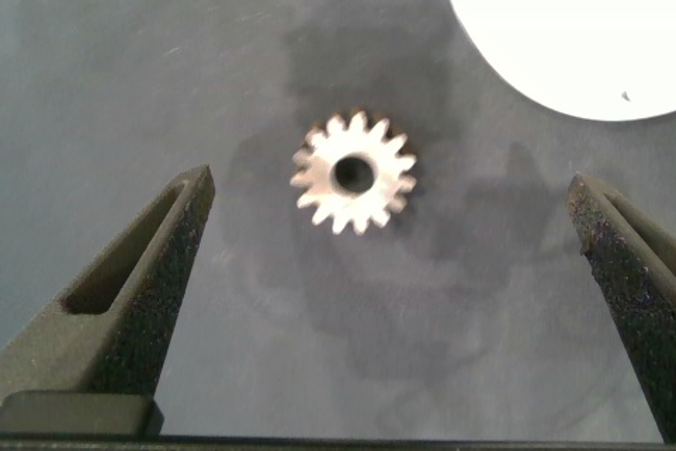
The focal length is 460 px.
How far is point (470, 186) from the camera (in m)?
0.185
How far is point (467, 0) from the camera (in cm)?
15.6
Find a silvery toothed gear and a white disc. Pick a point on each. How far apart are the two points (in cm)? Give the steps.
Silvery toothed gear: at (342, 195), depth ≈ 15.9 cm
White disc: at (616, 55), depth ≈ 16.5 cm
Difference in the image plane ≈ 11.2 cm
Depth difference = 16.5 - 15.9 = 0.6 cm
Total distance = sqrt(difference in the image plane^2 + depth difference^2) = sqrt(11.2^2 + 0.6^2) = 11.2 cm
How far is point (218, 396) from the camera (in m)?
0.215
